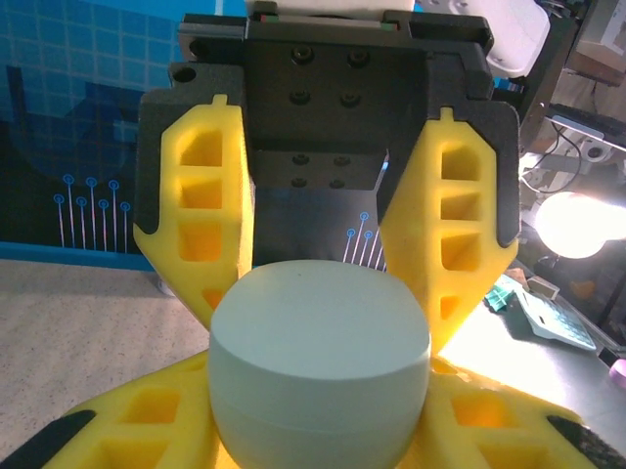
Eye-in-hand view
Input: Depth-wise, the charging case @ (318, 362) or the spot at (442, 338): which comes first?
Output: The charging case @ (318, 362).
Input: How far off is the spot at (466, 156) from whoever took this picture? Round it.
Output: 10 cm.
Input: How far off is the spot at (613, 208) from whoever took this picture? Round it.
Output: 68 cm.
Input: Work out which of the spot at (395, 62) and the spot at (403, 331) is closer to the camera.
Output: The spot at (403, 331).
Input: Which is nearer to us in this shot, the spot at (205, 119) or the spot at (19, 319)?
Output: The spot at (205, 119).
